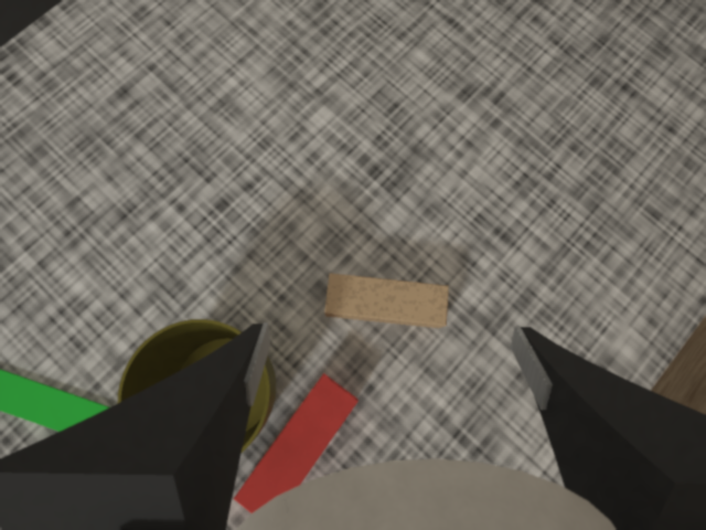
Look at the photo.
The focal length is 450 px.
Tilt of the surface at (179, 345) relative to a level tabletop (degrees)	84
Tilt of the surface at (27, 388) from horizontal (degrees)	0
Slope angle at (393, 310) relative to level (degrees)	0
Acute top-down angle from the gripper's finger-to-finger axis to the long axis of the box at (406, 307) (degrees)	5
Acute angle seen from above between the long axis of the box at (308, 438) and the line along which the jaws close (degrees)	55
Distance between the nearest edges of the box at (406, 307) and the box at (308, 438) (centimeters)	3.8
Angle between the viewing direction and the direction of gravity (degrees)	12
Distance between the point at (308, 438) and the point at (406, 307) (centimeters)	10.3
